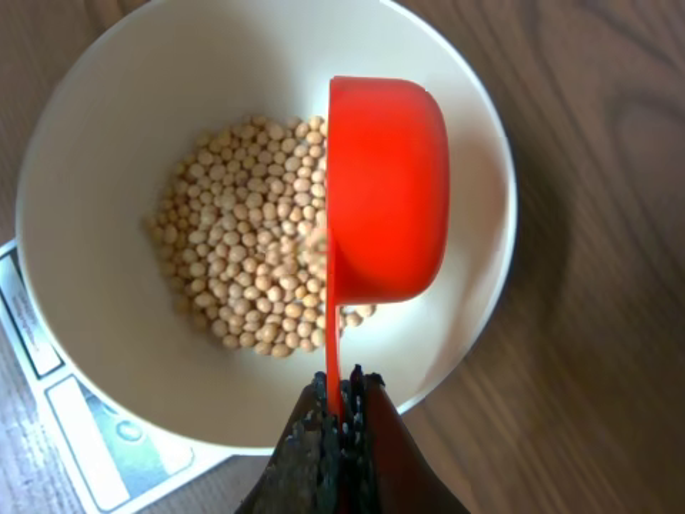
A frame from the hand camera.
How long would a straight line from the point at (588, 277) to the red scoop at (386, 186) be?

19.7 cm.

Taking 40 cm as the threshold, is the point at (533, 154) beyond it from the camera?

No.

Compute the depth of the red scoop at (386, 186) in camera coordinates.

10.3 cm.

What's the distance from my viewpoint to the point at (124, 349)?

16.5 cm.

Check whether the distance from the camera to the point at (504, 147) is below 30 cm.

Yes.

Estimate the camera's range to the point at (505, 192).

15.4 cm.

